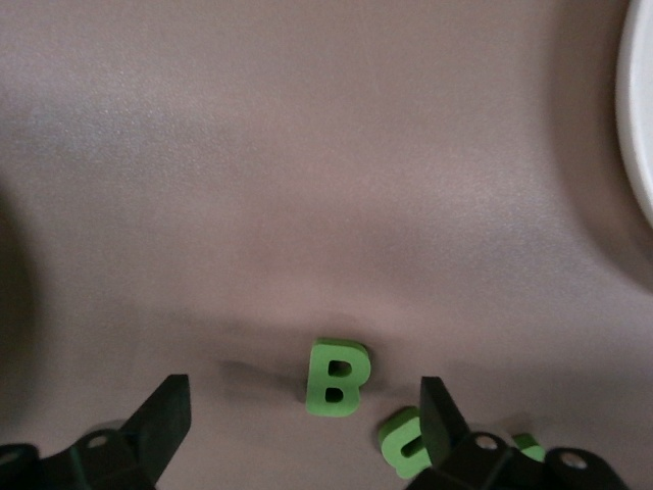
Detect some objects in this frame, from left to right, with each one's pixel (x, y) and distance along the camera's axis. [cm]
green letter: [338, 369], 16.5 cm
green letter: [402, 446], 16.7 cm

